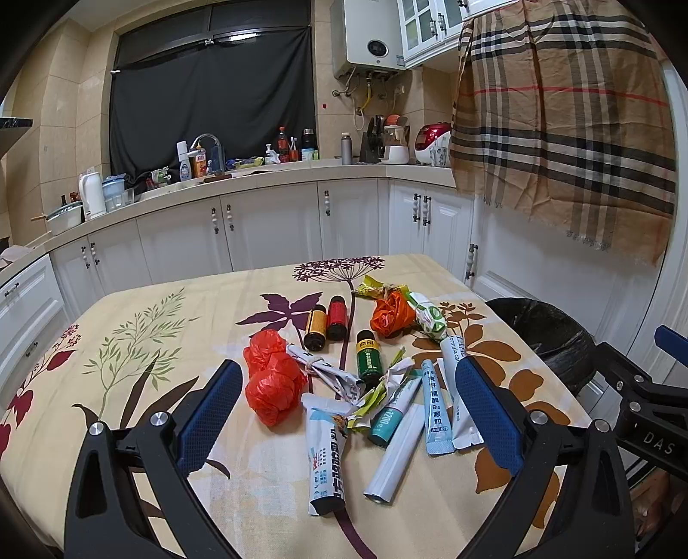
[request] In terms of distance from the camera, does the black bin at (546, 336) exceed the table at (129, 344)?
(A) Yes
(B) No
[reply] A
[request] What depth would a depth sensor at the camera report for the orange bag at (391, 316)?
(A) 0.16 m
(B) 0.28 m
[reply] B
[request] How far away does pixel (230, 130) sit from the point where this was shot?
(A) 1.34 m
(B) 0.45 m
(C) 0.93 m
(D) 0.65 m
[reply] A
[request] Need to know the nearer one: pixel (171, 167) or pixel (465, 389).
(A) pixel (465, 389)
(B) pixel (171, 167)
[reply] A
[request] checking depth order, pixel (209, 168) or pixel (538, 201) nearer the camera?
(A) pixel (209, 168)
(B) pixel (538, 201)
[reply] B
